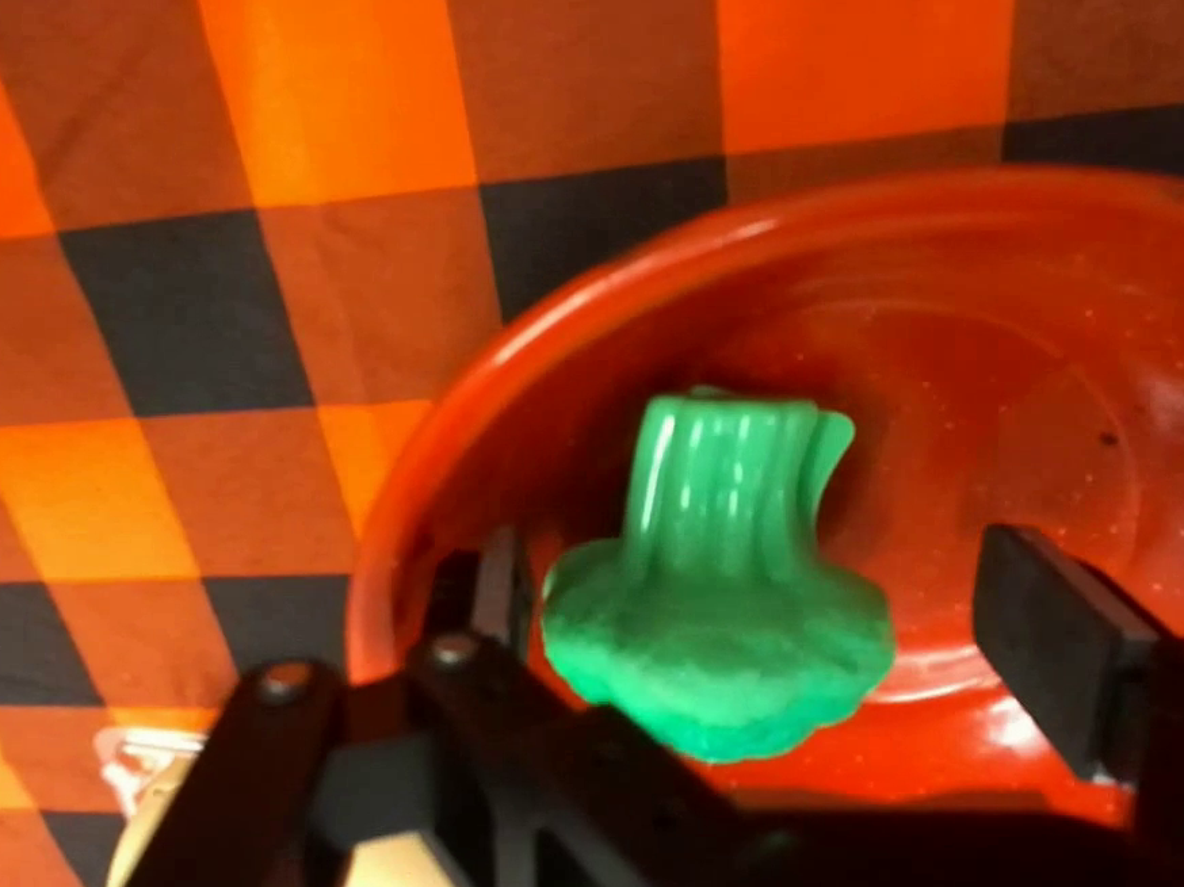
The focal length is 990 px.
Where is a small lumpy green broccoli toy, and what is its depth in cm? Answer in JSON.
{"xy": [711, 631], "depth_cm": 14.3}
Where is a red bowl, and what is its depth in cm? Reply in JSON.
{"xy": [1115, 354], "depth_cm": 15.1}
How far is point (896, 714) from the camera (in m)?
0.197
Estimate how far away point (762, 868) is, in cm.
7.8
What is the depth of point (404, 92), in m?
0.158
